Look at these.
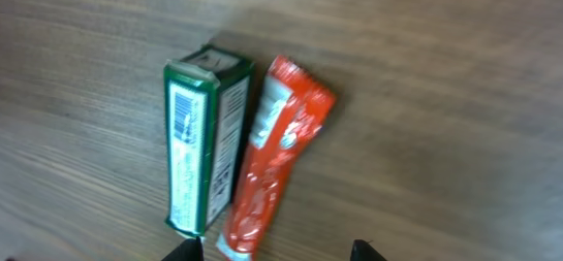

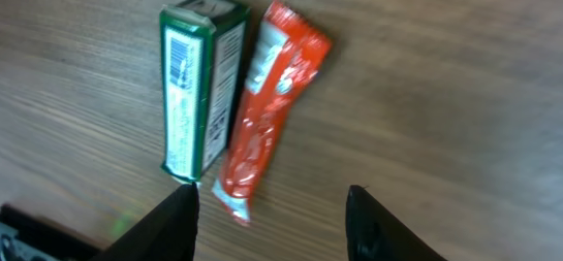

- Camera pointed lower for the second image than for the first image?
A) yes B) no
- A
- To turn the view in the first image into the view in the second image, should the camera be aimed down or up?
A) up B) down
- B
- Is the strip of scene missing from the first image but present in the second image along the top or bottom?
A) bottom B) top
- A
